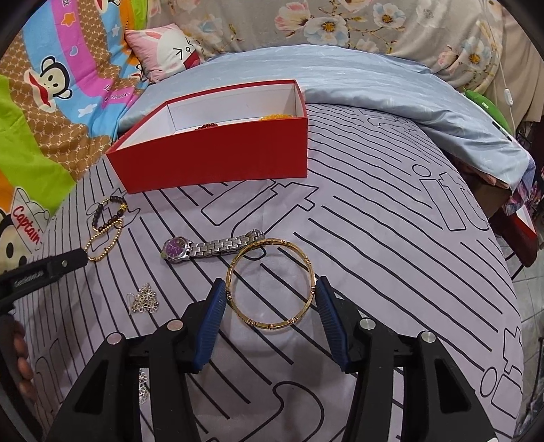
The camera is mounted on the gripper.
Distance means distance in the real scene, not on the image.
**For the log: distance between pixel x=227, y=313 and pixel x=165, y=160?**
6.4 inches.

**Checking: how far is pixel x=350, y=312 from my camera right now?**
3.3 inches.

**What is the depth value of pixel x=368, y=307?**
5.0 inches.

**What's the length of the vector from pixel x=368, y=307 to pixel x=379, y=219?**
3.2 inches.

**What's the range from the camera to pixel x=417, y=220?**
6.5 inches.

